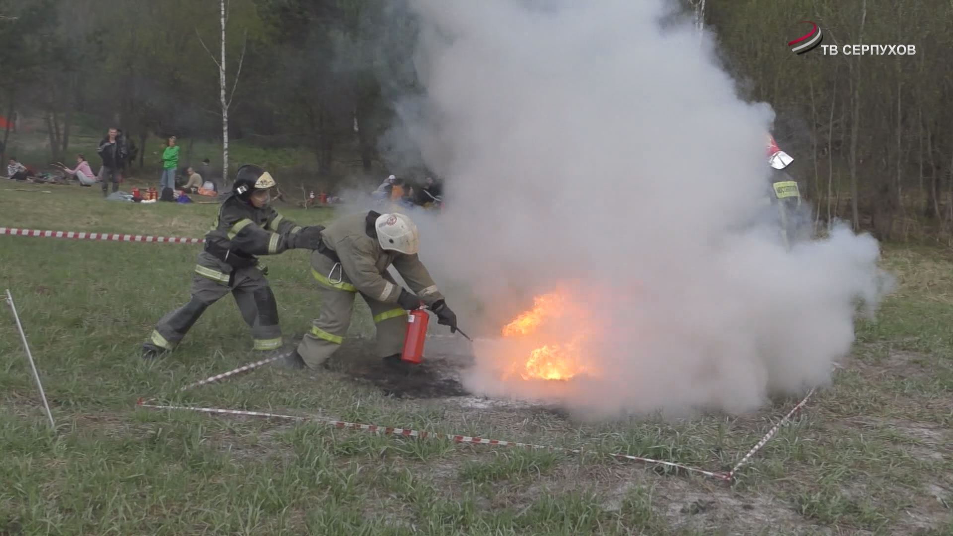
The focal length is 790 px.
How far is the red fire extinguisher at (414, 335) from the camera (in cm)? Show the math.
Endpoints: (421, 308), (411, 363)
Physical size: about 37.3 cm
Size in pixels = sqrt((421 - 411)^2 + (363 - 308)^2) = 56 px
Distance from the camera = focal length * physical size / size in pixels = 790 * 37.3 / 56 = 526.2 cm
